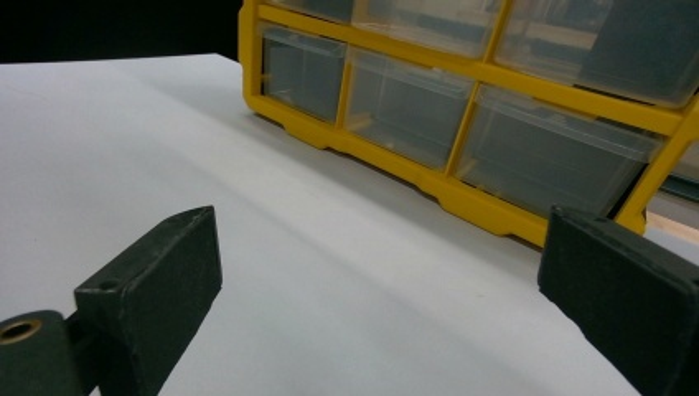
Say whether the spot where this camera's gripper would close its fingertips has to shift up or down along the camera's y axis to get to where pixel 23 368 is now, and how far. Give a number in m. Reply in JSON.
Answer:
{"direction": "down", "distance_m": 0.017}

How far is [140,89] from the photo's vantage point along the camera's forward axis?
0.444 m

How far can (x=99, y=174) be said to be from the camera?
10.84 inches

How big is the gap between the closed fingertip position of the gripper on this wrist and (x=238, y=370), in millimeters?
105

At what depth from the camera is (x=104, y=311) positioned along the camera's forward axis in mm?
58

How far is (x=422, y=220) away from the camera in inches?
11.37

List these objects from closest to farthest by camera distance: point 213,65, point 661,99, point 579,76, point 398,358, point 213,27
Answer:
1. point 398,358
2. point 661,99
3. point 579,76
4. point 213,65
5. point 213,27

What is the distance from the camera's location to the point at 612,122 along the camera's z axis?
22.4 cm

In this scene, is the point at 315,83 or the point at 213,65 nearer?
the point at 315,83

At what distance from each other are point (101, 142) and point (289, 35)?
200mm

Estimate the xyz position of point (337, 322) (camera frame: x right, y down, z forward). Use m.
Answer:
(-0.006, 0.067, 0.192)

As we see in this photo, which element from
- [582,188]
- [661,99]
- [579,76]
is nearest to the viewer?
[661,99]

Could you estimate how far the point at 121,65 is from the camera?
20.32 inches

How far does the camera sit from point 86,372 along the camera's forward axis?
5.6cm

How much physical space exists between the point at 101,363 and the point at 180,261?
0.86 inches

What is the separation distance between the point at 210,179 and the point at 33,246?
0.120m

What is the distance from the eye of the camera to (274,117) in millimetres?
399

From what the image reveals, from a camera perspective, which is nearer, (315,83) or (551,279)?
(551,279)

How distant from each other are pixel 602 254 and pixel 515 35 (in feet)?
0.705

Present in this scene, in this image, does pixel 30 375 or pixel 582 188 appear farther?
pixel 582 188

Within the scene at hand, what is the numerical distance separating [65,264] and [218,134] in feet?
0.660

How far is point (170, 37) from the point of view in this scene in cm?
122.6

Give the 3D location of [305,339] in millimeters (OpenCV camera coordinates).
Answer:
(-22, 72, 181)

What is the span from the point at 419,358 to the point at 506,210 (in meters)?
0.146

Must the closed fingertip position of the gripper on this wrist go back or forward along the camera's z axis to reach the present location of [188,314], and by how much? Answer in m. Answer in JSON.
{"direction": "back", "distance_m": 0.035}

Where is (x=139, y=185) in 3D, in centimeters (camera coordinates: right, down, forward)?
(-15.9, -0.9, 27.1)

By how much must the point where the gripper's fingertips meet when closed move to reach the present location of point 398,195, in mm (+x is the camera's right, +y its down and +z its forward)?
(35, -8, 205)
